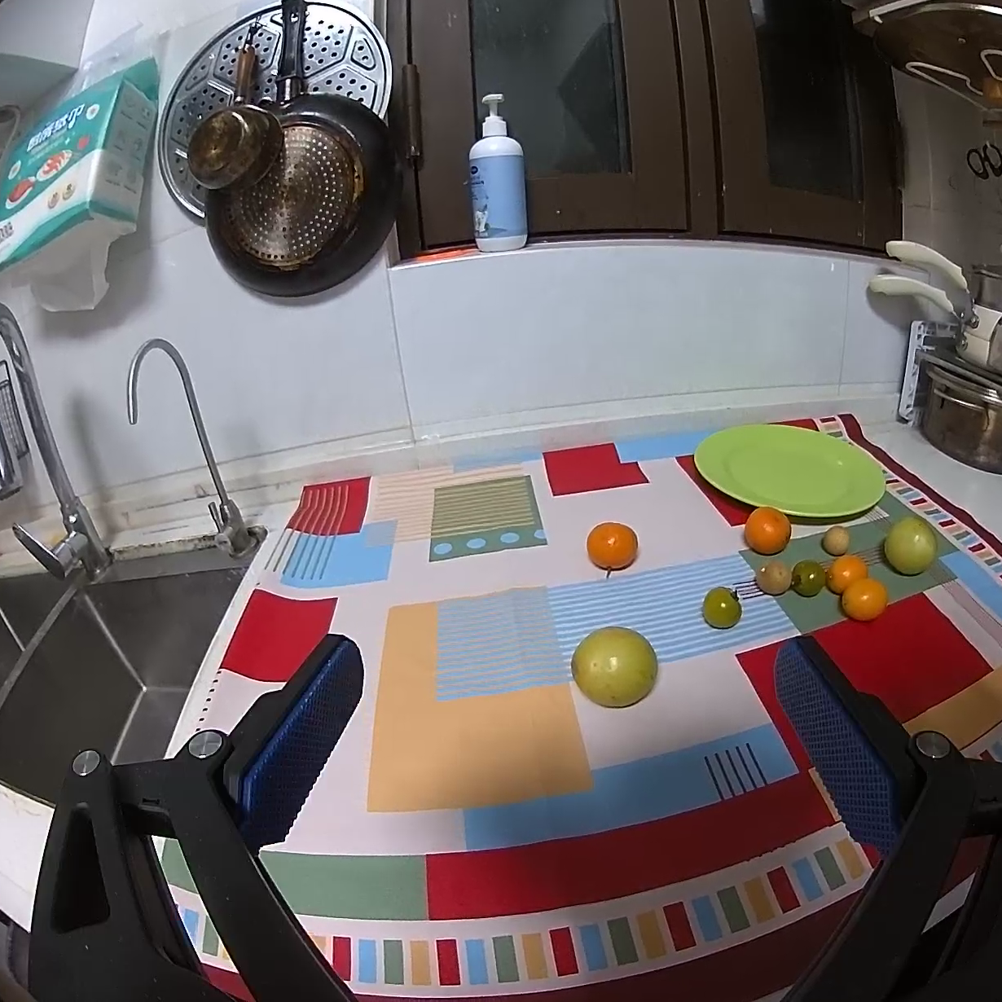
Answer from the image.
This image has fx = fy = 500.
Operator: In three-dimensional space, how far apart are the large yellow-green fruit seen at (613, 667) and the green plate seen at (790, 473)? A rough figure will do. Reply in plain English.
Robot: They're about 36 centimetres apart.
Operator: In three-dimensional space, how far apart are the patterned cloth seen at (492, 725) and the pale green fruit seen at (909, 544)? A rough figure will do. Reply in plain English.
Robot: They're about 35 centimetres apart.
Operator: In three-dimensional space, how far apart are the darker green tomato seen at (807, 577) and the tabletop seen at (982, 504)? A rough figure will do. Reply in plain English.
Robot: They're about 33 centimetres apart.
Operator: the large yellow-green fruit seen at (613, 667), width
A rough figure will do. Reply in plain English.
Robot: About 5 centimetres.
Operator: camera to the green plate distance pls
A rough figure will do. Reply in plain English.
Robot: Its depth is about 53 centimetres.
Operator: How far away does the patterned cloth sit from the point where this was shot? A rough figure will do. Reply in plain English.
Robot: About 28 centimetres.
